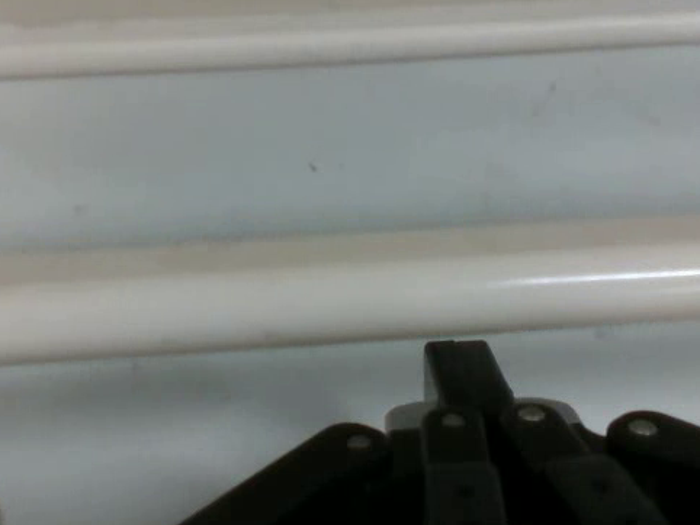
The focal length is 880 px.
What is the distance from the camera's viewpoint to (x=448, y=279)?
0.469 ft

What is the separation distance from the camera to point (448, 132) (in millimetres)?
319

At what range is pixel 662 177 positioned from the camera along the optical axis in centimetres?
30.8

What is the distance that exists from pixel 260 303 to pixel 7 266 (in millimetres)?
42

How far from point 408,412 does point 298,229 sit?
5.67 inches

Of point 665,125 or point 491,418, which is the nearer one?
point 491,418

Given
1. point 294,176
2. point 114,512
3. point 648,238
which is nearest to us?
point 648,238

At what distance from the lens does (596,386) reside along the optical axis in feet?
0.874

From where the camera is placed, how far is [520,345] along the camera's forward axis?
0.272 meters

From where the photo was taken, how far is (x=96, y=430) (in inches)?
10.20

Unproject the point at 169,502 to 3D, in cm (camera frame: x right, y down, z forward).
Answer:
(-5.2, 6.9, 24.9)

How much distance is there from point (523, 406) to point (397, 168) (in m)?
0.173

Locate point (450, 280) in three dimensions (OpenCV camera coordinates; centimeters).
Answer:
(1.6, 0.3, 14.3)

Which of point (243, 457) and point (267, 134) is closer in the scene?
point (243, 457)

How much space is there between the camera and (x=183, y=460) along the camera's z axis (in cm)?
25.5

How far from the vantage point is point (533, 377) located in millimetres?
267

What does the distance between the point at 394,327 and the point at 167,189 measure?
0.180 meters

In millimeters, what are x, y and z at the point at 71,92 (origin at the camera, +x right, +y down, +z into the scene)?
(-103, -63, 325)

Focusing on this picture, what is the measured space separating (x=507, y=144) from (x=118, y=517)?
0.181 m

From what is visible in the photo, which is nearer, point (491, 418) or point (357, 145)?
point (491, 418)

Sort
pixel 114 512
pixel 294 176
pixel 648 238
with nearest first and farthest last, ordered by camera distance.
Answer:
pixel 648 238 < pixel 114 512 < pixel 294 176

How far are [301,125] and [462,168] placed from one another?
6.0 cm

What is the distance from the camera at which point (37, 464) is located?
254 mm
